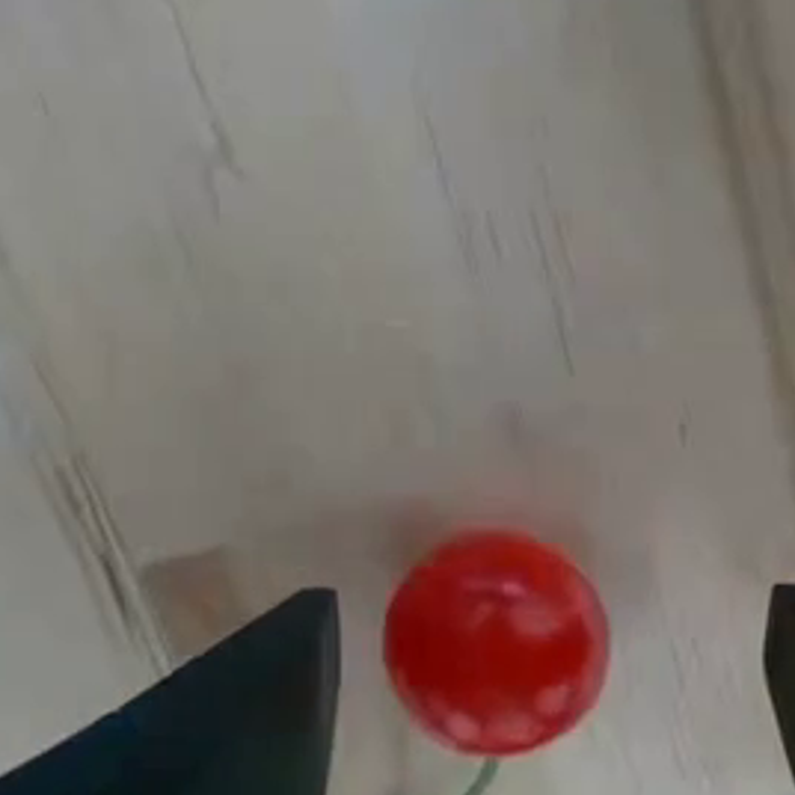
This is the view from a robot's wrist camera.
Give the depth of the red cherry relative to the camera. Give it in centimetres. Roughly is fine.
10 centimeters.
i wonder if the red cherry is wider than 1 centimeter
Yes.
